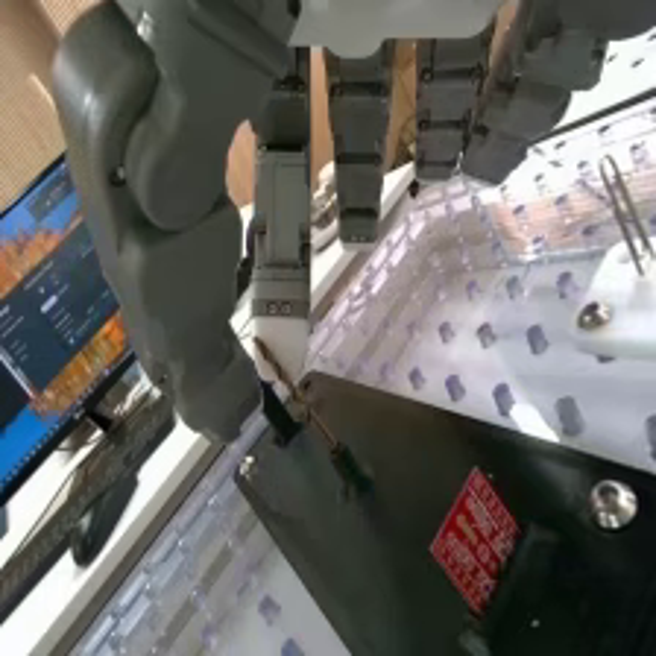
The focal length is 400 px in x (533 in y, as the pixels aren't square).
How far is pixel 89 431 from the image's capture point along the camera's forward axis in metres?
1.07

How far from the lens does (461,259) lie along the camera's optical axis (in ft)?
0.78

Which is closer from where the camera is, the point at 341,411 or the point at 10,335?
the point at 341,411

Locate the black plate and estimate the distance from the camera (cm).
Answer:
[402, 440], 15.3 cm

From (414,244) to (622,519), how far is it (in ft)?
0.74

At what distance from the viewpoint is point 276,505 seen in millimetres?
181

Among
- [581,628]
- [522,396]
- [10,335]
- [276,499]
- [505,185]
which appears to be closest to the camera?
[581,628]

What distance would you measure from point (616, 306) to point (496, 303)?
0.06m

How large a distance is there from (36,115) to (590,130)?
275.4 centimetres

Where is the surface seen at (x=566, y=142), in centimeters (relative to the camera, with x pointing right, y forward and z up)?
(14.2, 24.1, 8.4)

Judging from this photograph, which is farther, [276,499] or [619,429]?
[276,499]

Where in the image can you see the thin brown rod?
[317, 420]

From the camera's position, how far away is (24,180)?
7.076 feet

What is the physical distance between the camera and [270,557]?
18.0 cm

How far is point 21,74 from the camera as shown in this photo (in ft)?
7.09

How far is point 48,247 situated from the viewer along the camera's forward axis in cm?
79.5

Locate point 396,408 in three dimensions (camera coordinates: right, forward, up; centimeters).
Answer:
(2.7, 17.0, -2.6)

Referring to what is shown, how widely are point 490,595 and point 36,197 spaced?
3.173 ft

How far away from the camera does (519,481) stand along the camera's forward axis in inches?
4.35
